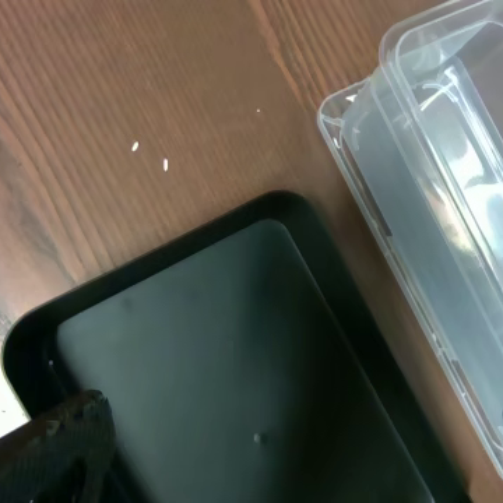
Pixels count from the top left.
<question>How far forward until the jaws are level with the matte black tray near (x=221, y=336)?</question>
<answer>16.8 centimetres</answer>
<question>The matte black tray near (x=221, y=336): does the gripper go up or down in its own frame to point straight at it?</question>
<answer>Down</answer>
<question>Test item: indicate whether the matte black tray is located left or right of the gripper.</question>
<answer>Left</answer>
